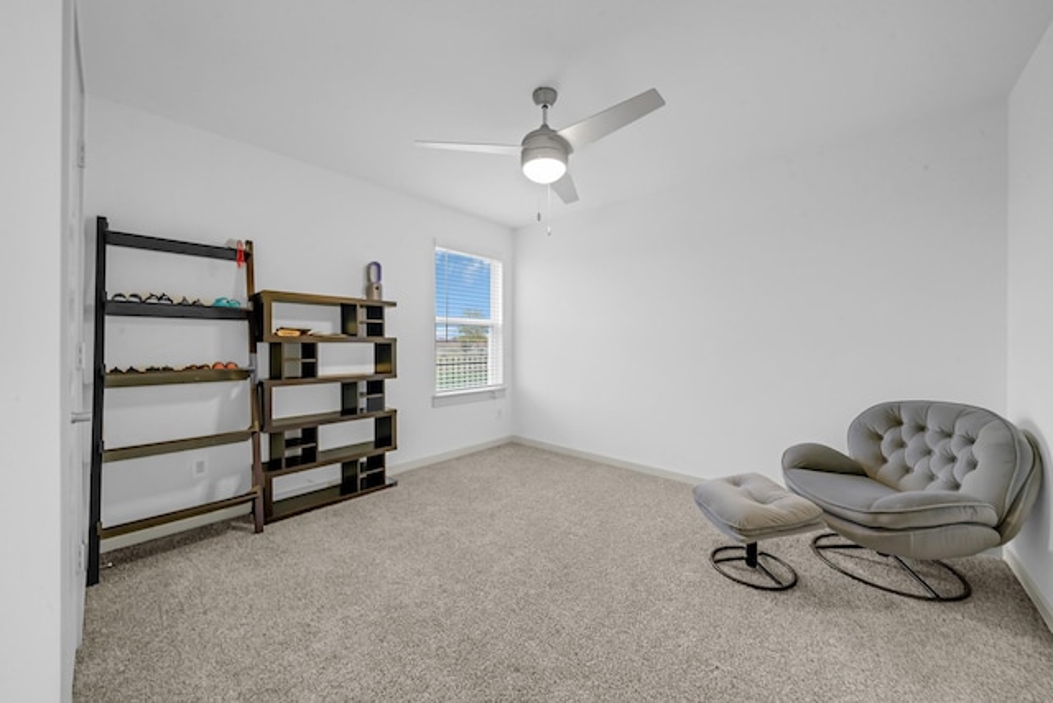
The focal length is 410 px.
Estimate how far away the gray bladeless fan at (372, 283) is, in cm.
363.9
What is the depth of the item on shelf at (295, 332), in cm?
297.9
